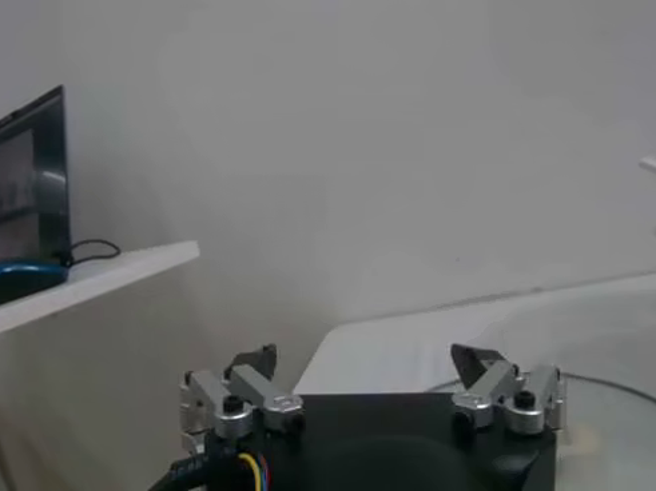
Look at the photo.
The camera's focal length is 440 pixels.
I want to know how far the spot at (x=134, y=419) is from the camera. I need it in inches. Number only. 36.0
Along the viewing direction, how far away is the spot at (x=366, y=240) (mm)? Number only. 698
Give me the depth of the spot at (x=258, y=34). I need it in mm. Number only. 672
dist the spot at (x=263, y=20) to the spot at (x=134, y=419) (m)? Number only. 0.804
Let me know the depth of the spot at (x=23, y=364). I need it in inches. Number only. 38.1
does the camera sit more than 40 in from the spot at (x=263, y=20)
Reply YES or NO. NO
